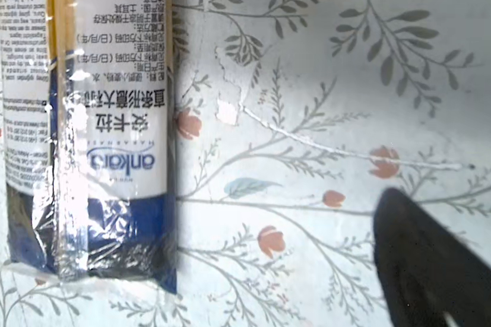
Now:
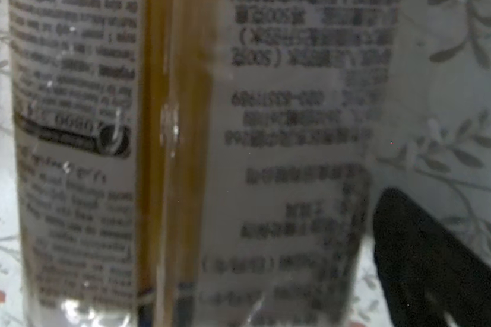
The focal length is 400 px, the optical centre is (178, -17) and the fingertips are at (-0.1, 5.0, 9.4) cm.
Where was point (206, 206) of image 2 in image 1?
[75, 5]
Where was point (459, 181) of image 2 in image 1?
[231, 13]
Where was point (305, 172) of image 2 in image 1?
out of view
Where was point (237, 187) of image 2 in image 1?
out of view
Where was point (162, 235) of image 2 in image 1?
[58, 27]
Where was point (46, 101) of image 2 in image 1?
out of view
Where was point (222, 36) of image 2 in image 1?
out of view
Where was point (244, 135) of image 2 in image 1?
out of view
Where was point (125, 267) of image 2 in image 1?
[43, 46]
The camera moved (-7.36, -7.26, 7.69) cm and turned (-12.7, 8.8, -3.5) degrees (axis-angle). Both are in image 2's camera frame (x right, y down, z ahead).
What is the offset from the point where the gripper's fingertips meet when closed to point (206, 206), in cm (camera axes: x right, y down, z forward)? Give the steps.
In image 1: (75, 5)
Lens distortion: small
With the camera's turn undone = (75, 5) rotated by (12.7, -8.8, 3.5) degrees = (5, -94)
Disparity in y = -94 − 206 = -300 px
Pixels from centre = -94 − (-17) = -77 px
Depth = (focal length × move down − pixels from centre × move ahead) / disparity = (400 × (-7.26) − (-77) × 7.69) / (-300) = (-2904 − (-592.13)) / (-300) = -2311.87 / (-300) = 7.7 cm
Right of the camera ≈ 0.6 cm
Down from the camera ≈ 4.0 cm
Offset = (right, down, depth) − fingertips = (0.6, 4.0, 7.7) − (-0.1, 5.0, 9.4) = (0.7, -1.0, -1.7) cm
Between the fingers? maybe
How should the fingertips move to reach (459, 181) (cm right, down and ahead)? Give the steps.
In image 1: (231, 13)
Lens distortion: small
With the camera's turn undone = (231, 13) rotated by (12.7, -8.8, 3.5) degrees = (170, -75)
Disparity in x = 170 − 459 = -289 px
Pixels from centre = 170 − 178 = -8 px
Depth = (focal length × move right − pixels from centre × move ahead) / disparity = (400 × (-7.36) − (-8) × 7.69) / (-289) = (-2944 − (-61.52)) / (-289) = -2882.48 / (-289) = 10.0 cm
Right of the camera ≈ 7.1 cm
Down from the camera ≈ 4.7 cm
Offset = (right, down, depth) − fingertips = (7.1, 4.7, 10.0) − (-0.1, 5.0, 9.4) = (7.2, -0.3, 0.6) cm
Between the fingers? no
